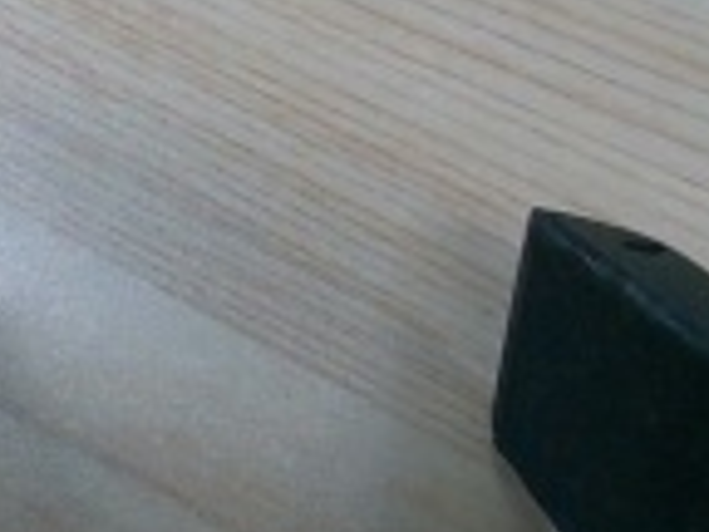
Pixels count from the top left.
**Question:** From the camera's point of view, is point 622,140 or point 578,263 farther away? Answer in a sentence.
**Answer:** Comparing point 622,140 and point 578,263, the more distant object is point 622,140.

**Question:** From the camera's point of view, is point 430,17 or point 484,495 farther away? Answer in a sentence.
**Answer:** Comparing point 430,17 and point 484,495, the more distant object is point 430,17.

**Question:** Guess how far point 366,524 is from the lens. Report lengths in cm. Answer in a sentence.
**Answer:** Along the camera's viewing axis, point 366,524 is 10.5 centimeters out.

**Question:** How far from the camera would you say point 440,495 is, in cm? Answer in a sentence.
**Answer:** The depth of point 440,495 is 10.9 centimeters.

**Question:** What depth would a depth sensor at the camera report for point 278,416, in cm? Answer in a sentence.
**Answer:** The scene depth at point 278,416 is 10.9 centimeters.

**Question:** Estimate, in the real 3D scene, the distance from point 484,495 to point 622,140. Report lengths in cm. Answer in a sentence.
**Answer:** A straight line from point 484,495 to point 622,140 would be 4.7 centimeters long.

